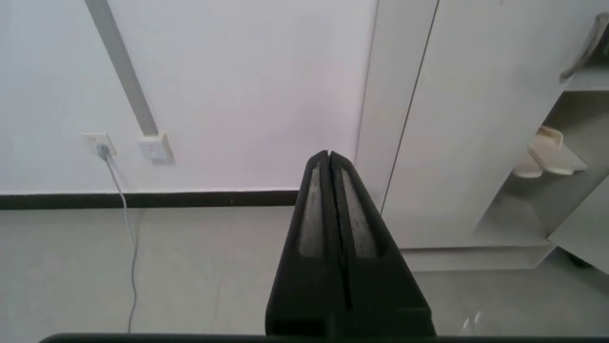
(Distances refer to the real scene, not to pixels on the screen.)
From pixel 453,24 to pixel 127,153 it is 95.6cm.
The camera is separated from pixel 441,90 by 52.6cm.
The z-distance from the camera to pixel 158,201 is 112.3cm.
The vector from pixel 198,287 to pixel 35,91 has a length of 70.9cm.
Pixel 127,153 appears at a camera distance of 98.4cm.
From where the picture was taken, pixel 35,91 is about 83.3cm away.
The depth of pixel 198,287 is 96.1cm.
